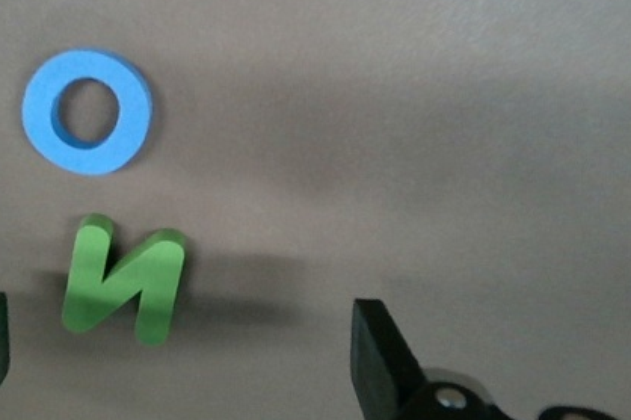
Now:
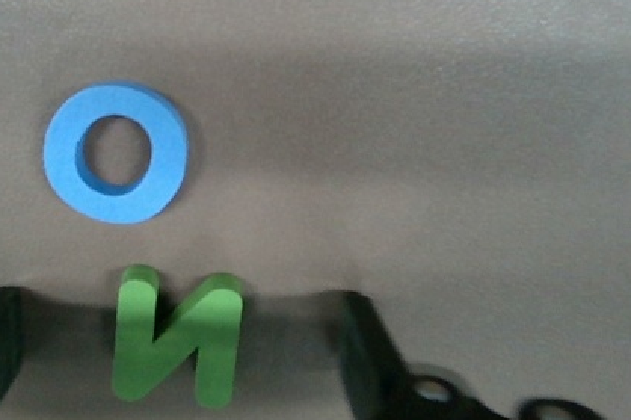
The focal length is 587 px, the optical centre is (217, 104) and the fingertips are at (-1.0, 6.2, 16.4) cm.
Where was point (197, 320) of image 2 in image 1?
[142, 267]
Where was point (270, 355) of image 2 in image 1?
[206, 305]
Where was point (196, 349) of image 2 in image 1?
[140, 292]
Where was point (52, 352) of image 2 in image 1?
[11, 285]
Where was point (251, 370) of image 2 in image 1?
[187, 316]
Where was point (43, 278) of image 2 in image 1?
[10, 217]
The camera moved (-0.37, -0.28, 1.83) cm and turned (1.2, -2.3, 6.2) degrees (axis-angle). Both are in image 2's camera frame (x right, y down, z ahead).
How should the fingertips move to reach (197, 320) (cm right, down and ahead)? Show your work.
Match in image 1: (142, 267)
Lens distortion: small
With the camera's turn undone = (142, 267) rotated by (-1.2, 2.3, -6.2) degrees = (184, 286)
Disparity in y = 286 − 320 = -34 px
Pixels from centre = 286 − 104 = 182 px
Depth = (focal length × move down − pixels from centre × move ahead) ÷ disparity = (587 × (-0.28) − 182 × 1.83) ÷ (-34) = (-164.36 − 333.06) ÷ (-34) = -497.42 ÷ (-34) = 14.6 cm
Right of the camera = (x − centre x) × depth ÷ focal length = (197 − 217) × 14.6 ÷ 587 = -0.5 cm
Down from the camera = (y − centre y) × depth ÷ focal length = (320 − 104) × 14.6 ÷ 587 = 5.4 cm
From the fingertips = (right, down, depth) − fingertips = (-0.5, 5.4, 14.6) − (-1.0, 6.2, 16.4) = (0.5, -0.8, -1.8) cm
Would the fingertips close on that exact spot? yes
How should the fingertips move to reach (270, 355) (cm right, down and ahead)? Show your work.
Match in image 1: (206, 305)
Lens distortion: small
With the camera's turn undone = (206, 305) rotated by (-1.2, 2.3, -6.2) degrees = (252, 318)
Disparity in y = 318 − 355 = -37 px
Pixels from centre = 318 − 104 = 214 px
Depth = (focal length × move down − pixels from centre × move ahead) ÷ disparity = (587 × (-0.28) − 214 × 1.83) ÷ (-37) = (-164.36 − 391.62) ÷ (-37) = -555.98 ÷ (-37) = 15.0 cm
Right of the camera = (x − centre x) × depth ÷ focal length = (270 − 217) × 15.0 ÷ 587 = 1.4 cm
Down from the camera = (y − centre y) × depth ÷ focal length = (355 − 104) × 15.0 ÷ 587 = 6.4 cm
From the fingertips = (right, down, depth) − fingertips = (1.4, 6.4, 15.0) − (-1.0, 6.2, 16.4) = (2.4, 0.2, -1.4) cm
Would the fingertips close on that exact spot? maybe
